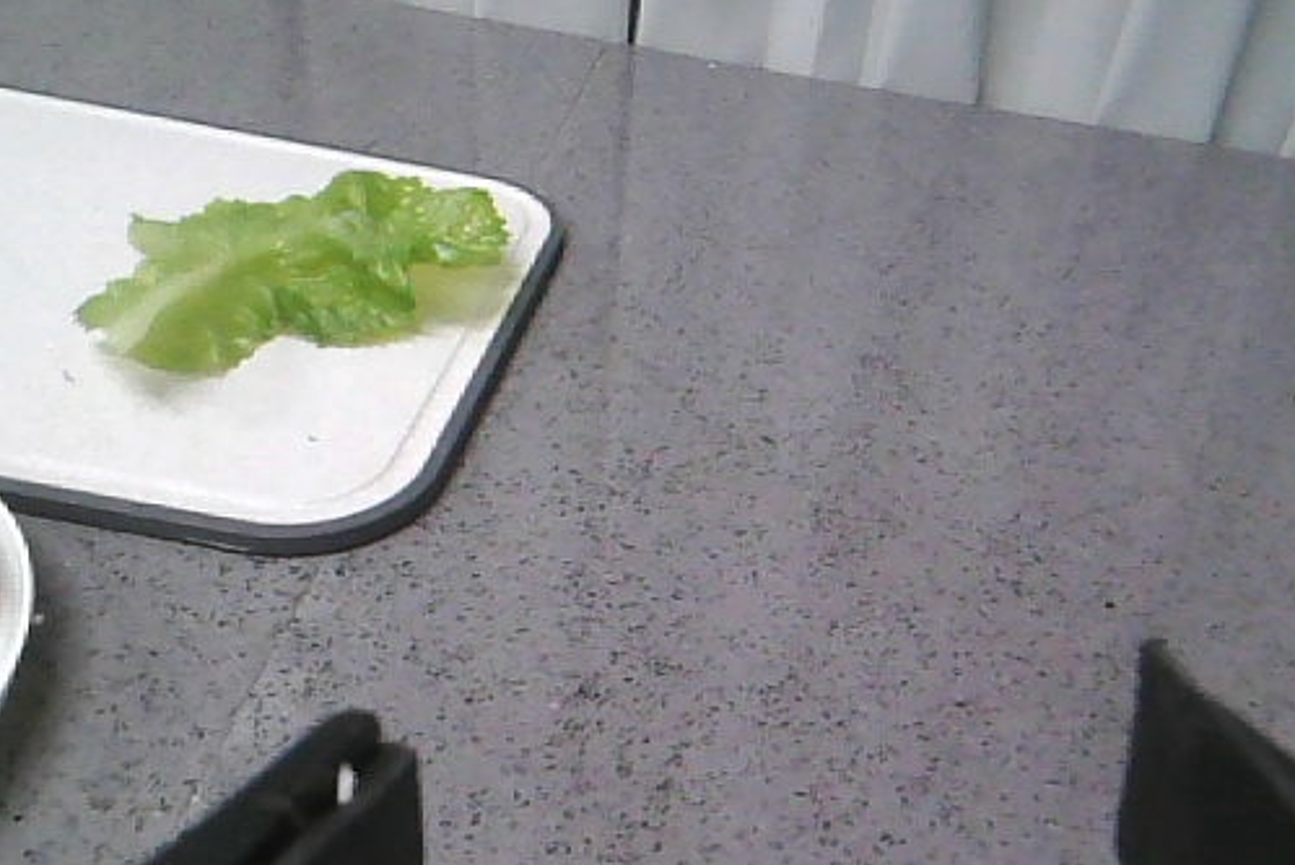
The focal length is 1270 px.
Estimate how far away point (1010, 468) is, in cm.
45.0
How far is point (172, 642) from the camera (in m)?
0.34
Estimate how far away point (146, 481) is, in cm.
37.7
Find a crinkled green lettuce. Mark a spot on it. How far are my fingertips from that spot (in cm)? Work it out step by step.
Where the fingertips would meet: at (772, 794), depth ≈ 11.7 cm
Crinkled green lettuce: at (237, 276), depth ≈ 44.1 cm
Ahead = object depth - fingertip depth = 44.1 - 11.7 = 32.4 cm
Right of the fingertips ≈ -17.5 cm
Down from the fingertips ≈ -8.9 cm
Straight-line distance = sqrt(ahead^2 + right^2 + down^2) = sqrt(32.4^2 + (-17.5)^2 + (-8.9)^2) = 37.9 cm
